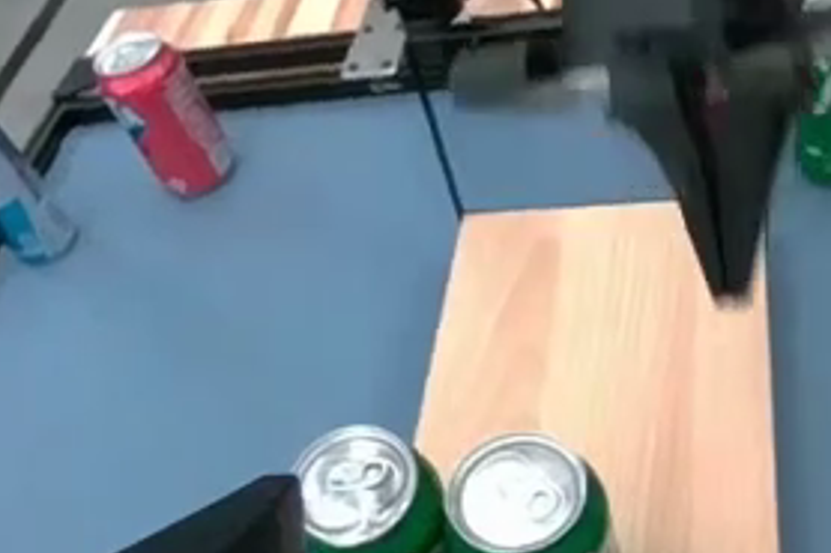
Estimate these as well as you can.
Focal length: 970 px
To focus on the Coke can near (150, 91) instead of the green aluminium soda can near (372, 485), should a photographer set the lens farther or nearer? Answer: farther
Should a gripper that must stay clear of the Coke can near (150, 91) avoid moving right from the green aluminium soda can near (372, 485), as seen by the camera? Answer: no
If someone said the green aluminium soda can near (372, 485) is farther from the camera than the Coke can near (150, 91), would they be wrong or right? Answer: wrong
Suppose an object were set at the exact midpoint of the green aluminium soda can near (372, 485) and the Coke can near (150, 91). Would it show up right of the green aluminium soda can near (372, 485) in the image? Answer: no
